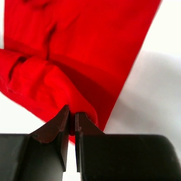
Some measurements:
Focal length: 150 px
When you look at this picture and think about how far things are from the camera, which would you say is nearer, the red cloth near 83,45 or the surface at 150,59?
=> surface at 150,59
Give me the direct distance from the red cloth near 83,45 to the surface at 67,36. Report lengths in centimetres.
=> 3.0
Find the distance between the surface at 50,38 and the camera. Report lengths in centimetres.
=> 22.8
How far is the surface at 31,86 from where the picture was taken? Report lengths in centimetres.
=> 19.8
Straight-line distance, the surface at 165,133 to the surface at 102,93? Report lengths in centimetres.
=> 9.6
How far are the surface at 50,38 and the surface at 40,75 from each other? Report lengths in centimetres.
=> 7.0
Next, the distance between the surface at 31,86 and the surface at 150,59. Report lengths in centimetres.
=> 15.5
